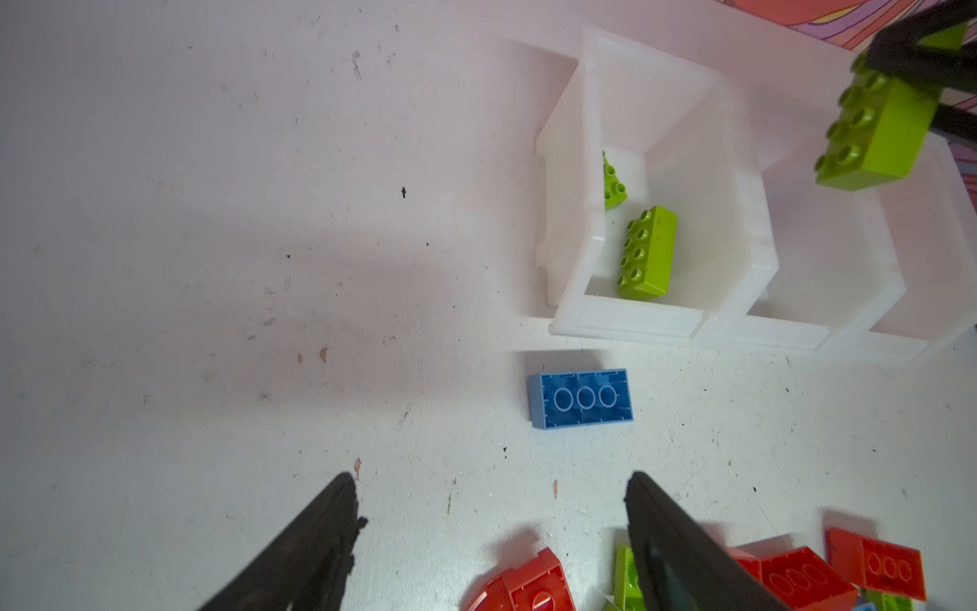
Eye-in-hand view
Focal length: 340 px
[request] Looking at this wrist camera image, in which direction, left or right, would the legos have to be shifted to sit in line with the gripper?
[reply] left
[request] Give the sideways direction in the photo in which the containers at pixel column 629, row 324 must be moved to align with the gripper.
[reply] left
